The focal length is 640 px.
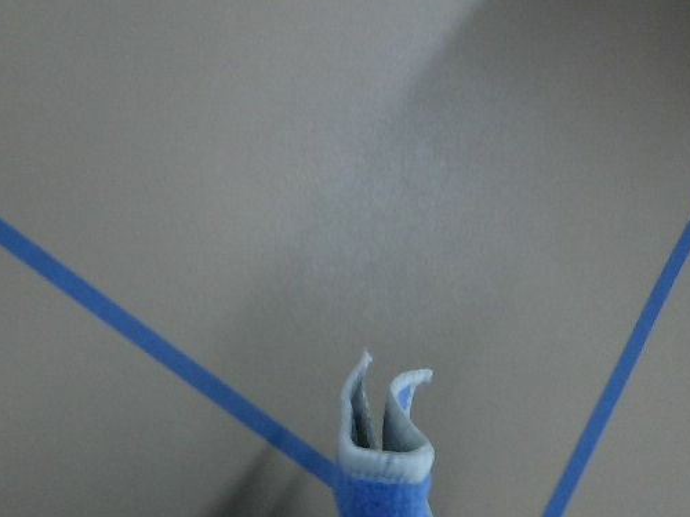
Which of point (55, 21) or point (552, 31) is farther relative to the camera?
point (552, 31)

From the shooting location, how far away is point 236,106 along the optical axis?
347 mm

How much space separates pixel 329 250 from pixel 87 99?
0.481ft

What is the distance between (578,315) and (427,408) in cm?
10.8

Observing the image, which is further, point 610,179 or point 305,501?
point 610,179

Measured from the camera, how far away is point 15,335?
29.0cm

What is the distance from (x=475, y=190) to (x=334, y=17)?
0.131 meters

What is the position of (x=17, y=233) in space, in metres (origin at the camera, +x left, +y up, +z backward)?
(0.156, 0.012, -0.301)

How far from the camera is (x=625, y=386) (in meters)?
0.361

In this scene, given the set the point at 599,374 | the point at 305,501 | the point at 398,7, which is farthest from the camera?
the point at 398,7

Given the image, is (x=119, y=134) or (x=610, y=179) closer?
(x=119, y=134)

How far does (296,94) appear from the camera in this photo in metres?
0.358

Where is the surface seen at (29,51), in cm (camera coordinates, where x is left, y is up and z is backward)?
(16.2, 10.6, -32.7)

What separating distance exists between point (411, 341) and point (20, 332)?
0.191m

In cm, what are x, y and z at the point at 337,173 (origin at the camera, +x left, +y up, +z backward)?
(0.4, 4.7, -35.2)

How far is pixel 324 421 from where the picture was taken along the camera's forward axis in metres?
0.314

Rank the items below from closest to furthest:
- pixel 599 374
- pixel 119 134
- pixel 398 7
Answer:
1. pixel 119 134
2. pixel 599 374
3. pixel 398 7

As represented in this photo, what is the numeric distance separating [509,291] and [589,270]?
5.4cm

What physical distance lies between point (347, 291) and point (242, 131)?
10.3cm

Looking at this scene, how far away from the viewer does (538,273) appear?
36.7 centimetres

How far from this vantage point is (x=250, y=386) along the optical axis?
0.310 metres

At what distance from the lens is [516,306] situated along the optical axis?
358 millimetres

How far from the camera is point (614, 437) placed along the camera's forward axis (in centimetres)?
35.1
